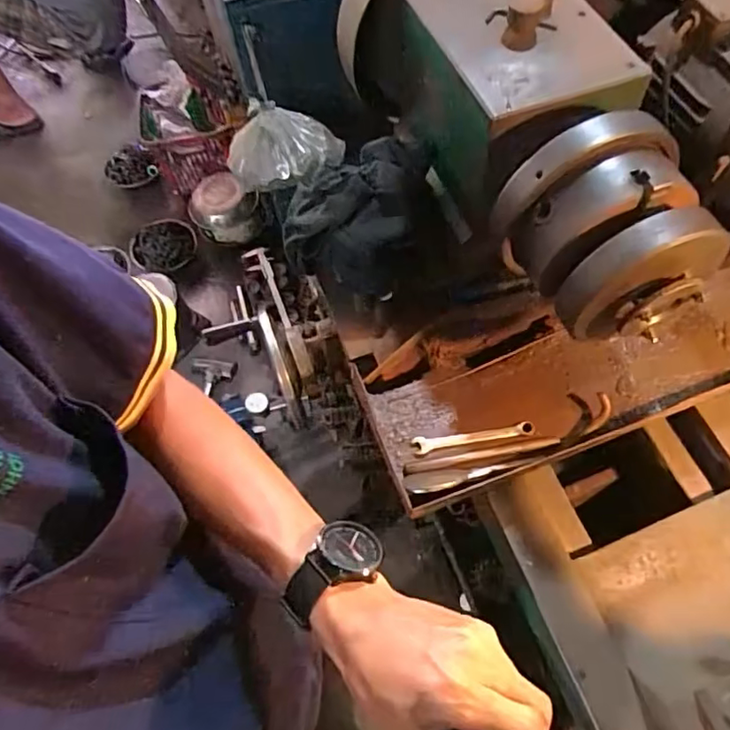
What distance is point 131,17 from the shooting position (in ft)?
6.867

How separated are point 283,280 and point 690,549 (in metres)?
1.213

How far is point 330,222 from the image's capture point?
650mm

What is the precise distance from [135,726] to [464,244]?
52.0cm

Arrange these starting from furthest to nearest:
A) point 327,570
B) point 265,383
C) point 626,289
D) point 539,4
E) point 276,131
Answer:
point 265,383, point 276,131, point 539,4, point 626,289, point 327,570

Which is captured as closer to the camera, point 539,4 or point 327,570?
point 327,570

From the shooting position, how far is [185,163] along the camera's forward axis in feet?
5.498

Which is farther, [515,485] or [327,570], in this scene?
[515,485]

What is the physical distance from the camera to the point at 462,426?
0.629 metres

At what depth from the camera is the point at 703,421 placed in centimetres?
62.8

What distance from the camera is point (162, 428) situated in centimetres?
39.1

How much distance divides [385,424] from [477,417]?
4.03 inches

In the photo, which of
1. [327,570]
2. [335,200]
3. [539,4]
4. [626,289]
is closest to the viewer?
[327,570]

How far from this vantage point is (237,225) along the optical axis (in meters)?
1.572

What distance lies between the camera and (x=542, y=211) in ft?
1.590

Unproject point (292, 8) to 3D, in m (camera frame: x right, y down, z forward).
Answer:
(-0.130, -0.644, 1.017)

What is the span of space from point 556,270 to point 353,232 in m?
0.246

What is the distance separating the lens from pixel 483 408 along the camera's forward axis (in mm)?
631

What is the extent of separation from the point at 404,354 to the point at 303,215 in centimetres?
20.2

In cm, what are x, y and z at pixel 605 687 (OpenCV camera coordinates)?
(22.3, 29.6, 52.6)

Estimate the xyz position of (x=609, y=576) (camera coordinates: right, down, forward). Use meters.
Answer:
(0.250, 0.215, 0.578)

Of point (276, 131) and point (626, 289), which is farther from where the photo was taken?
point (276, 131)

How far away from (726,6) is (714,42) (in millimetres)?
39
